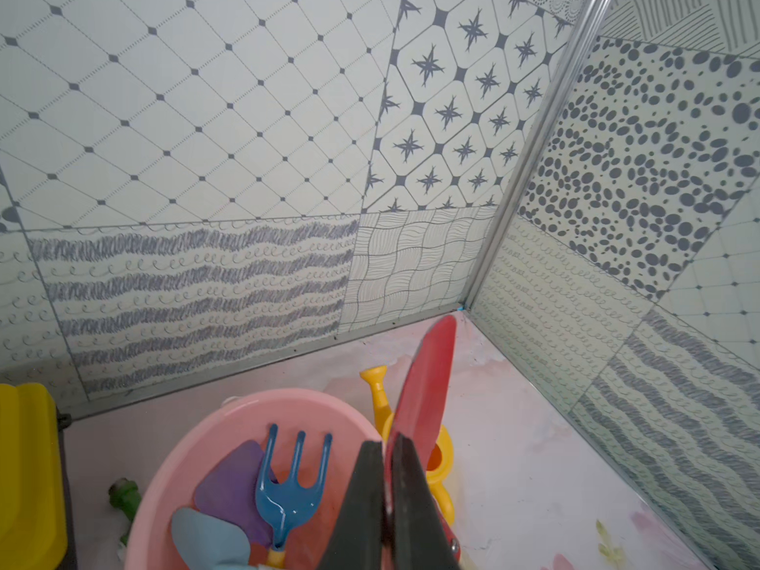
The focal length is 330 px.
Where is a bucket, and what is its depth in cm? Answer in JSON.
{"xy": [308, 411], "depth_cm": 36.4}
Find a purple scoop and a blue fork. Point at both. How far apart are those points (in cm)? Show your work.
Purple scoop: at (226, 488), depth ≈ 33.9 cm
Blue fork: at (285, 503), depth ≈ 34.9 cm
Difference across the image ≈ 6.1 cm
Depth difference = 34.9 − 33.9 = 1.0 cm
Straight-line distance = √(difference across the image² + depth difference²) = √(6.1² + 1.0²) = 6.2 cm
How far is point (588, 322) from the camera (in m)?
0.675
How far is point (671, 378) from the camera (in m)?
0.568
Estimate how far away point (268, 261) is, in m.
0.523
